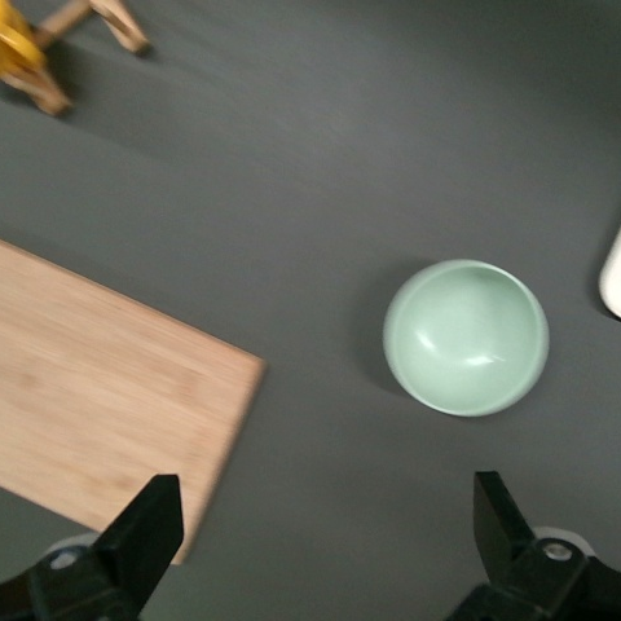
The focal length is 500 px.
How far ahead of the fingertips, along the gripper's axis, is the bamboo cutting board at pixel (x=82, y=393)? 0.338 m.
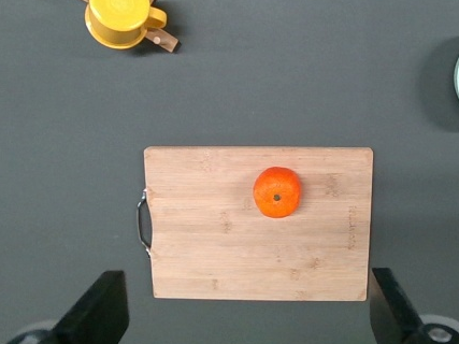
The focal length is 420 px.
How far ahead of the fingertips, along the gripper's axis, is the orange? 0.384 m.
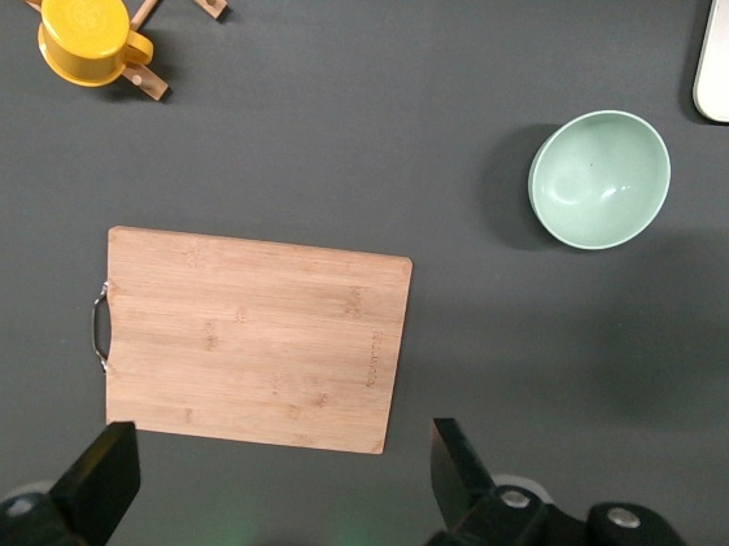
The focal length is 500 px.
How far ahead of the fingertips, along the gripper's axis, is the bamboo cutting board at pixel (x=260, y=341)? 0.397 m.
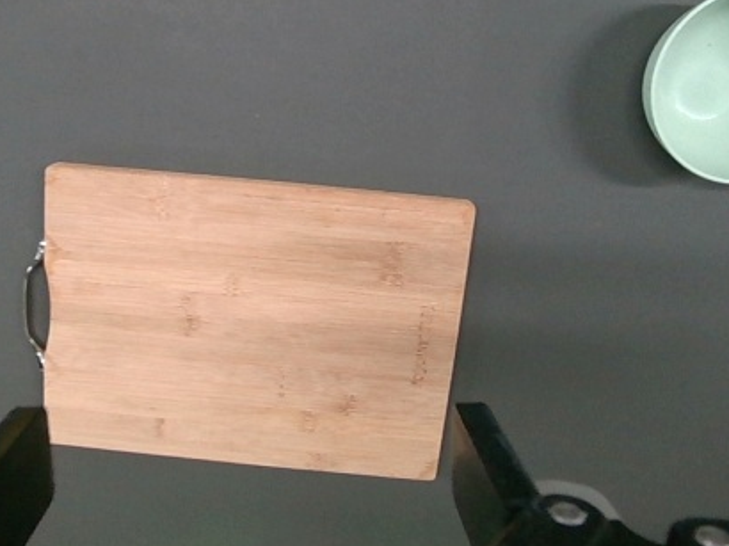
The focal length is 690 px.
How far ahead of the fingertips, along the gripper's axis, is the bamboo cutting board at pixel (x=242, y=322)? 0.378 m.
